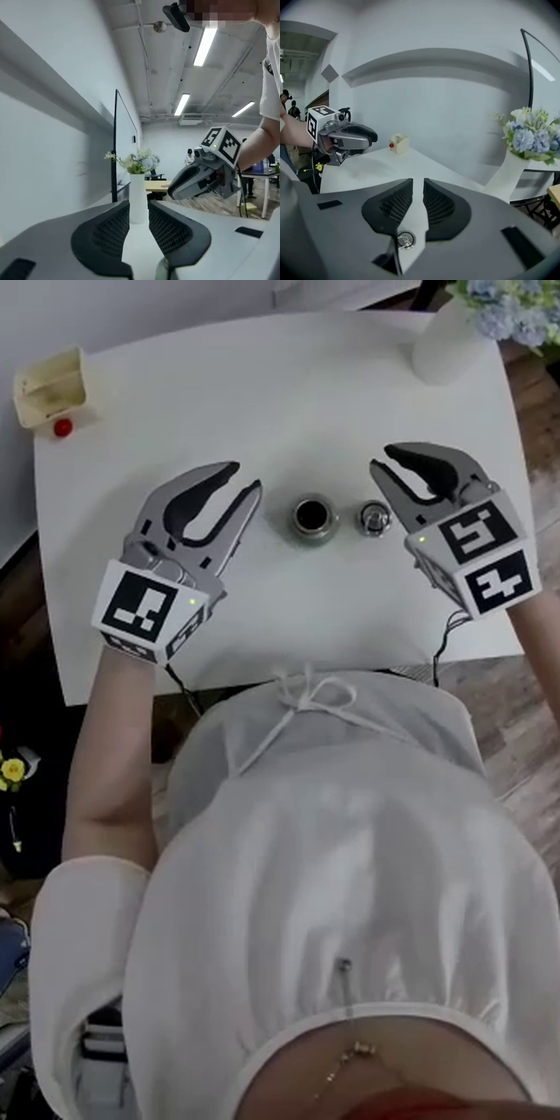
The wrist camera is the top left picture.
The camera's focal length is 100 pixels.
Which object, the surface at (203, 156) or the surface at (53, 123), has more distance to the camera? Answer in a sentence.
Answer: The surface at (53, 123) lies farther out.
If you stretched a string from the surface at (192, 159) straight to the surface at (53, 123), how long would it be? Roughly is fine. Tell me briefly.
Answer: Roughly 4.5 metres in a straight line.
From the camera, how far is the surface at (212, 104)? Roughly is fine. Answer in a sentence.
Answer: It's about 3.5 metres away.
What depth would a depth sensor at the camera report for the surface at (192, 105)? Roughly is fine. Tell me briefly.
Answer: Roughly 3.8 metres.
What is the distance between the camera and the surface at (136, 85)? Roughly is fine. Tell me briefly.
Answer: Somewhere near 2.7 metres.
